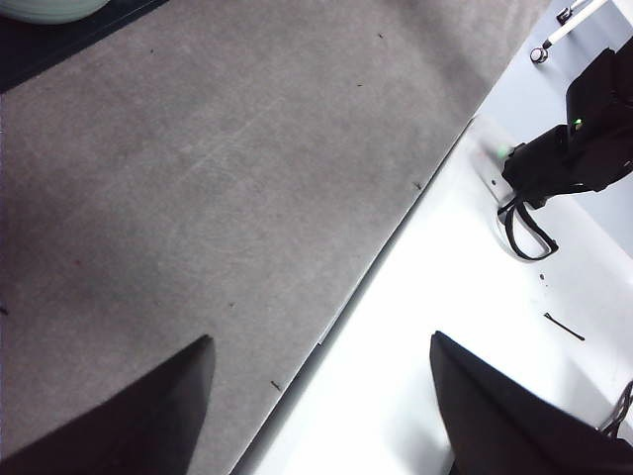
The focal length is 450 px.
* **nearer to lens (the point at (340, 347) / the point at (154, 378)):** point at (154, 378)
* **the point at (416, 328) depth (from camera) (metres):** 0.360
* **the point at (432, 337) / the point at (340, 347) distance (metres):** 0.206
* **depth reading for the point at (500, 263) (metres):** 0.429
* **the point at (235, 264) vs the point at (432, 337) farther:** point at (235, 264)
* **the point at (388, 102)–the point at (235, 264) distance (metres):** 0.225
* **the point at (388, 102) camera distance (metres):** 0.425
